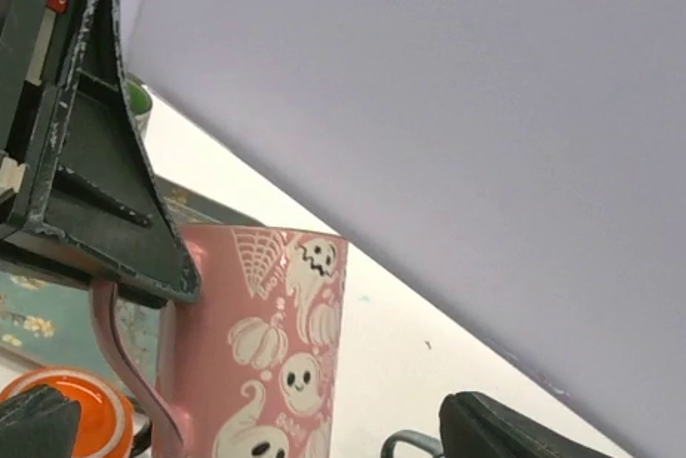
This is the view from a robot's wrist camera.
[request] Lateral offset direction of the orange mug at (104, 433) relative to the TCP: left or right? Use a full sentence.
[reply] Compared with the jaws, the orange mug at (104, 433) is off to the left.
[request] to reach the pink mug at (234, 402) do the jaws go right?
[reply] no
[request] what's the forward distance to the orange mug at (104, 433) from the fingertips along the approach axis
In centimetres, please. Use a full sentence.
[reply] Measured along the approach axis, the fingertips are short of the orange mug at (104, 433) by 10.9 centimetres.
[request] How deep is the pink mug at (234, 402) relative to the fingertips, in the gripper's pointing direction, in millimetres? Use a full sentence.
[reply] To be level with the pink mug at (234, 402), the gripper must still advance 68 millimetres.
